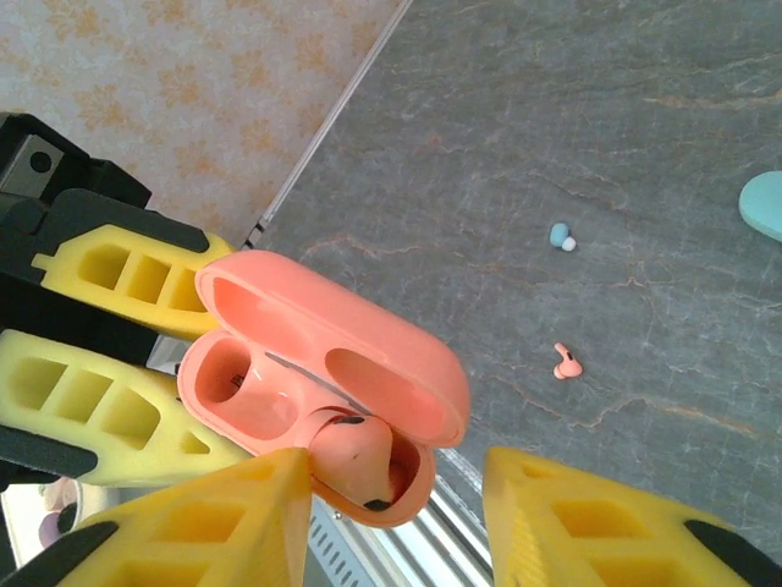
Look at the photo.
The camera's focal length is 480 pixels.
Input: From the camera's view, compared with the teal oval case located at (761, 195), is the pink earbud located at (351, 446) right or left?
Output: left
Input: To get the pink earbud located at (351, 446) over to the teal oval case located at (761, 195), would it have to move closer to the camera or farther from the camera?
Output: farther
